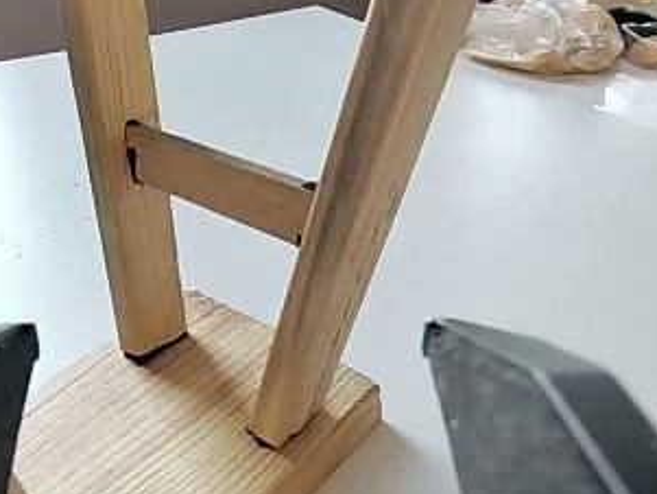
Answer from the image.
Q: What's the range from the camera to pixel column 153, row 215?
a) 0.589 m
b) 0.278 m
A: b)
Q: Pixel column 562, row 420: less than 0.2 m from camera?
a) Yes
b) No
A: a)
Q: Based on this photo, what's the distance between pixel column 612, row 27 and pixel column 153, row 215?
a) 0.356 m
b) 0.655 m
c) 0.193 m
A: b)
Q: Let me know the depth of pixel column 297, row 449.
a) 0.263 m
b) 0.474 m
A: a)
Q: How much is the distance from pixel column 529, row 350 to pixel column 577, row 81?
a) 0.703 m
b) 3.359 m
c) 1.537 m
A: a)
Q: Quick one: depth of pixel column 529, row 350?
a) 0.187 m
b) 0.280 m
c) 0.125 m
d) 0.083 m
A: d)
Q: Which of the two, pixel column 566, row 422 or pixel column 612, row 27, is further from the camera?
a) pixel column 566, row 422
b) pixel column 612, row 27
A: b)
